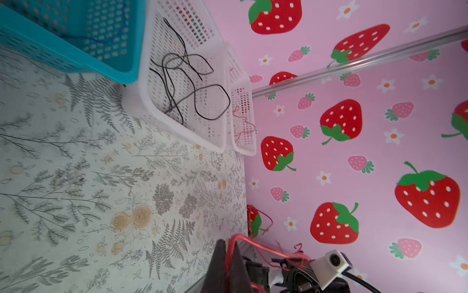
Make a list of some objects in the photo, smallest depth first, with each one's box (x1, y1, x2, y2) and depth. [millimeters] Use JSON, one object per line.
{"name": "white plastic basket", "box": [122, 0, 229, 152], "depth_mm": 221}
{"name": "teal plastic basket", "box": [0, 0, 146, 84], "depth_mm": 235}
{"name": "white plastic basket", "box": [226, 44, 256, 156], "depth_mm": 736}

